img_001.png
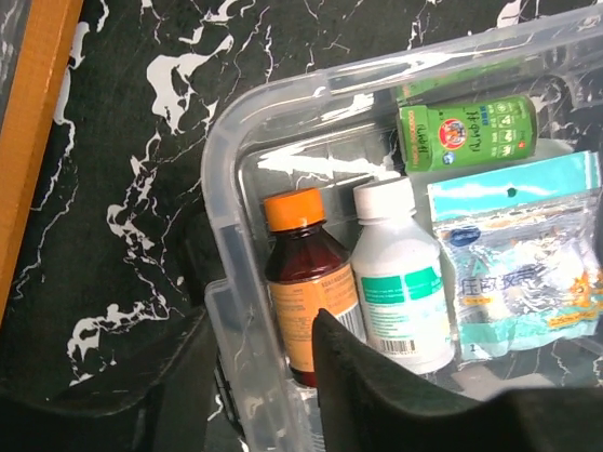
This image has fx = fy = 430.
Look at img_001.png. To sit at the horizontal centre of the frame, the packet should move left.
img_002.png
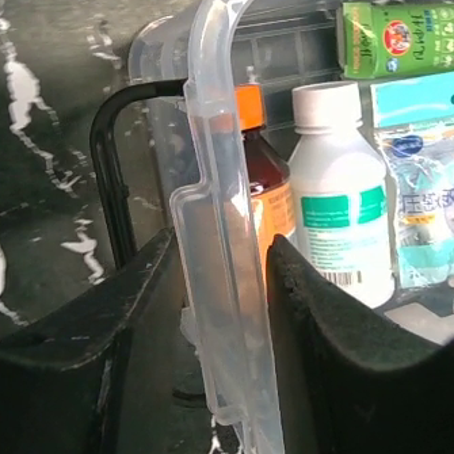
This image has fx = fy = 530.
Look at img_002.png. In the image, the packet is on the right.
